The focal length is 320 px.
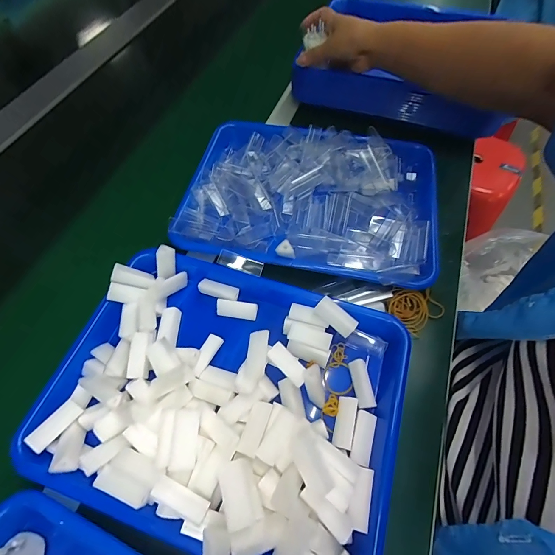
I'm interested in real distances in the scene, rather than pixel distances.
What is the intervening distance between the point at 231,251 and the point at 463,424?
0.963 feet

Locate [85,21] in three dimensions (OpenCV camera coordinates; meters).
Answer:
(-0.769, -1.024, 1.289)

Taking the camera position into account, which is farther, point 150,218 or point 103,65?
point 150,218

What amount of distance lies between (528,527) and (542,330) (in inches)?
5.22

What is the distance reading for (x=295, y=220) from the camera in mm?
428

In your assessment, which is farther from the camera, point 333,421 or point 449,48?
point 449,48

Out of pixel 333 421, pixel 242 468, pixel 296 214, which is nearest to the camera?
pixel 242 468

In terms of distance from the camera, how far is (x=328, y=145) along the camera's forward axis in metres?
0.455

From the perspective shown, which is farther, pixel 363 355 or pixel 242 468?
pixel 363 355

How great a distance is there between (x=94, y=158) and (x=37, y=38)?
1.651ft

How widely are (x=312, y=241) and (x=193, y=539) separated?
31.5 centimetres

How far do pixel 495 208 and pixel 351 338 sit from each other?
820 mm

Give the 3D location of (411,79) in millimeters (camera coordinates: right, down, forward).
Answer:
(187, -275, 449)

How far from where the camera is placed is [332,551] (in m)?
0.247

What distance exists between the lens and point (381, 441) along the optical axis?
302 millimetres

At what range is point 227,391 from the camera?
1.033ft

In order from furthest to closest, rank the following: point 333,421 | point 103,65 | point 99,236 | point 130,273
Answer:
point 99,236 → point 103,65 → point 130,273 → point 333,421

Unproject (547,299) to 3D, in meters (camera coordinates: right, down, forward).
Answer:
(0.214, 0.018, 0.255)

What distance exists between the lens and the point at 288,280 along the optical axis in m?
0.404

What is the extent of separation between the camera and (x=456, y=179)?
484mm

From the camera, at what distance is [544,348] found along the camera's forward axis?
24.0 centimetres

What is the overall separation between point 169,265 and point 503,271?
3.268 feet

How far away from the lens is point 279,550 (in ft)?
0.824
